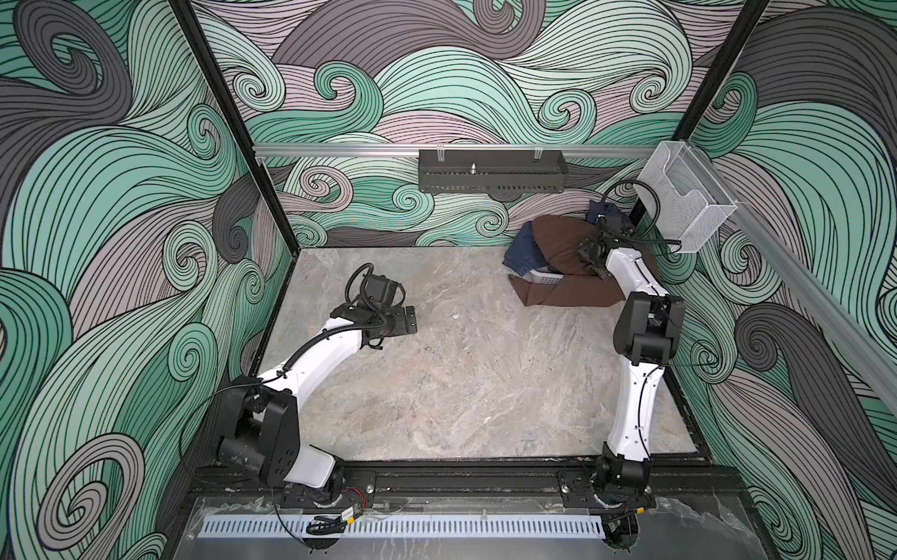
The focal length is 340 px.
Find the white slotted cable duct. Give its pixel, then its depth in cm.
(210, 527), 70.8 cm
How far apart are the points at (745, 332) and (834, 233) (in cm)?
26.4
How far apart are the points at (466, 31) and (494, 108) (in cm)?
19.5
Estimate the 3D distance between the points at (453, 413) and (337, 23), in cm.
96.4
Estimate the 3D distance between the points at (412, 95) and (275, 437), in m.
0.834
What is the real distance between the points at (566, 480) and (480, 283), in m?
0.602
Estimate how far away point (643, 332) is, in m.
0.626
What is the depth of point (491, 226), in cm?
123.7
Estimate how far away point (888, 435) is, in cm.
52.4
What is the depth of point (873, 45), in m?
0.549
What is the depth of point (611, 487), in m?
0.691
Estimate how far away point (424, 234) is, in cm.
125.4
